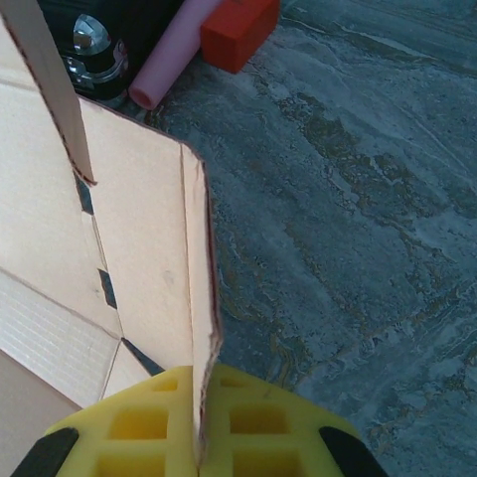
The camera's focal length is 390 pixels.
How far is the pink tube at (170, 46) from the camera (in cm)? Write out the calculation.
Real size ≈ 2.4 cm
Opposite edges: (160, 40), (190, 59)
Size in pixels = sqrt((190 - 160)^2 + (59 - 40)^2) = 36 px
Depth = focal length * real size / size in pixels = 390 * 2.4 / 36 = 26.0 cm
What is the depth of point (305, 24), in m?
0.30
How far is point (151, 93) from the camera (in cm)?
25.5
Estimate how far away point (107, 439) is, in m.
0.06
